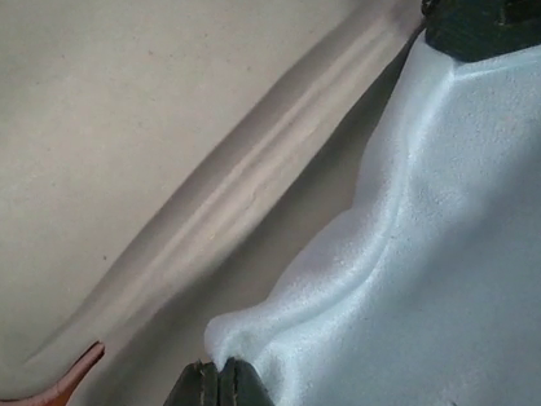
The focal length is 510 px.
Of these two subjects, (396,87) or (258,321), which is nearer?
(258,321)

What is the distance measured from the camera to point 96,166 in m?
0.10

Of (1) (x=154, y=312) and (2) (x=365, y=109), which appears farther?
(2) (x=365, y=109)

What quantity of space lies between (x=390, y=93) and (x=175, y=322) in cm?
7.4

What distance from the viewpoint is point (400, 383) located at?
0.11 meters

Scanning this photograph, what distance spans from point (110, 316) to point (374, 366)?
5.6cm

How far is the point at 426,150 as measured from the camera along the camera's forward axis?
4.79 inches

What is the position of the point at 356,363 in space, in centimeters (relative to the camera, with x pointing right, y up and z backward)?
(1.8, -3.4, -10.8)

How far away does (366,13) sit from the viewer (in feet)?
0.43

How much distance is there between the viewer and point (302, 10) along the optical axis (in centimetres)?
12.8

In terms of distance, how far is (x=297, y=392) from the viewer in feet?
0.34

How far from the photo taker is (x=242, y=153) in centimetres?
11.7

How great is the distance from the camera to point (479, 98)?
12.6 cm

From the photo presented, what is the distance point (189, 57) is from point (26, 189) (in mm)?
46

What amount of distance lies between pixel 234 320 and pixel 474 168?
67mm

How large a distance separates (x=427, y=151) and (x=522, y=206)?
0.079 ft

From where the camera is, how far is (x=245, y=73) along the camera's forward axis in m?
0.12

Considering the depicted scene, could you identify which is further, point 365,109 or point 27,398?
point 365,109

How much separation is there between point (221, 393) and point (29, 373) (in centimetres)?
4.6

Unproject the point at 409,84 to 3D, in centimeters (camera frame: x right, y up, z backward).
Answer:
(3.2, 2.7, -12.1)

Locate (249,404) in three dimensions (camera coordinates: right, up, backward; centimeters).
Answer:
(-0.3, -3.0, -7.4)
